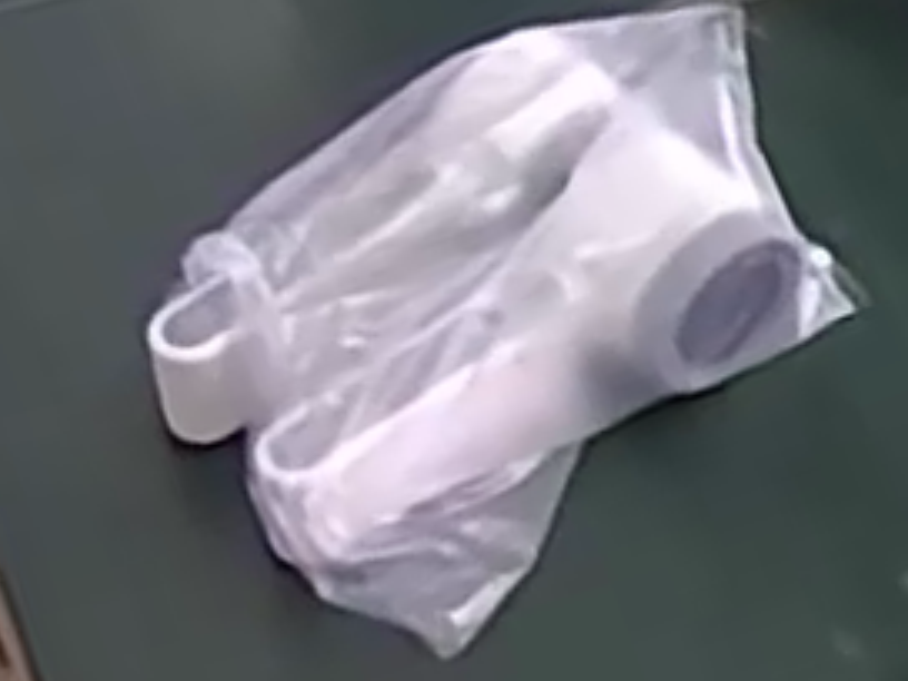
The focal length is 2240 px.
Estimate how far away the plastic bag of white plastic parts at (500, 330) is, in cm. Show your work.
Endpoints: (251, 502), (750, 71)
Physical span ≈ 18.4 cm
Apparent span = √((750 - 251)² + (502 - 71)²) = 659 px
Distance = focal length × physical span / apparent span = 2240 × 18.4 / 659 = 62.5 cm
